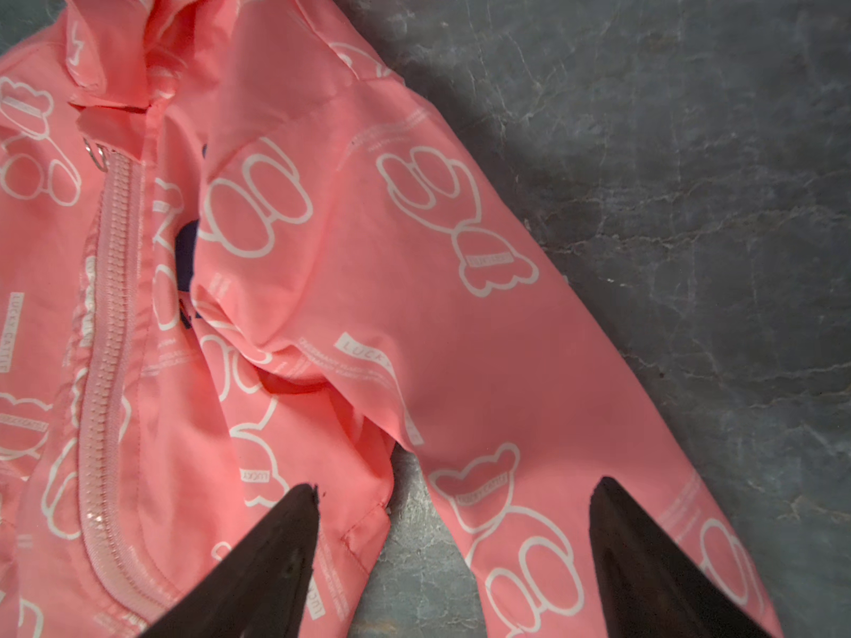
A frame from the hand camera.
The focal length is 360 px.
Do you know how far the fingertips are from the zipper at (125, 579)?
Around 16.7 cm.
